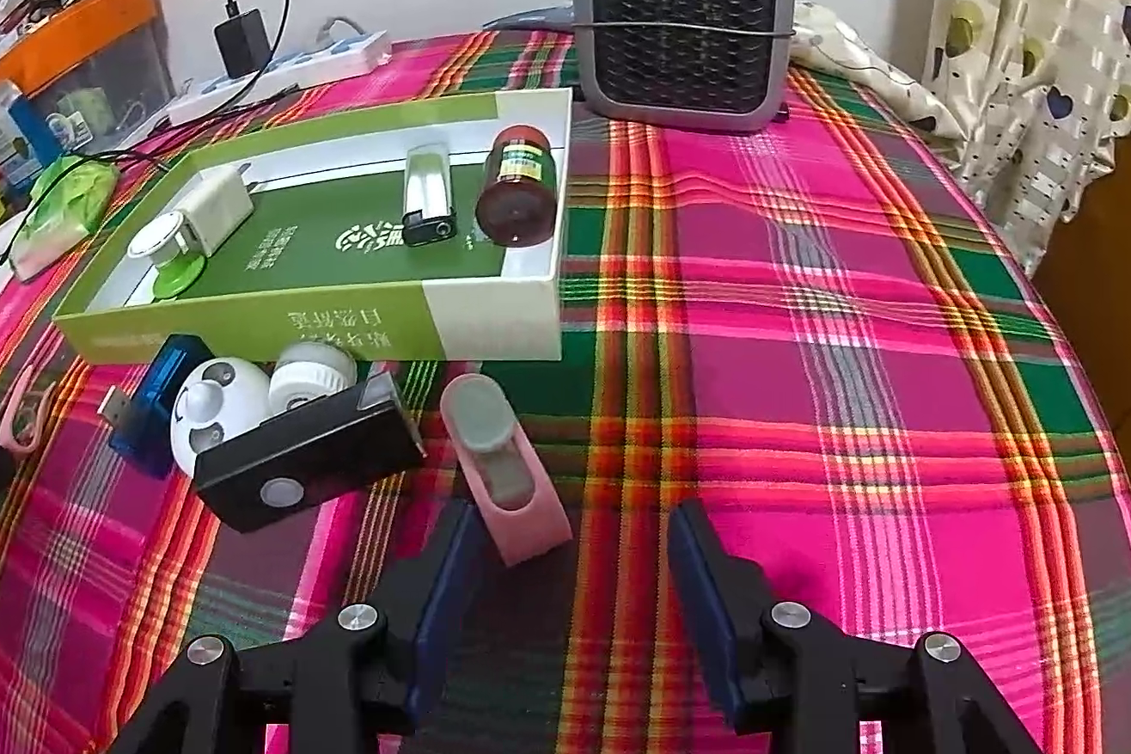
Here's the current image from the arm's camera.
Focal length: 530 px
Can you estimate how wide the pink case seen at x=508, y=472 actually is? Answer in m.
~0.018m.

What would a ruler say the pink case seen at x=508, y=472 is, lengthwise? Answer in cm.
~5.0cm.

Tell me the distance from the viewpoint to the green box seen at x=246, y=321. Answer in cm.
~15.6cm.

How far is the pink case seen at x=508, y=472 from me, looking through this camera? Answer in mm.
~125mm.

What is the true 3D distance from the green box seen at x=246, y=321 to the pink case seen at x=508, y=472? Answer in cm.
~10.9cm.

